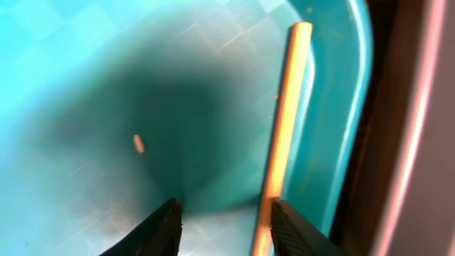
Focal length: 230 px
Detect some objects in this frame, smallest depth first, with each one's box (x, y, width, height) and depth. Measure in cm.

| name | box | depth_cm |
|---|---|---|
| teal plastic tray | [0, 0, 372, 255] | 8.5 |
| small orange crumb | [134, 134, 11, 20] | 8.8 |
| orange stick | [252, 22, 60, 234] | 8.9 |

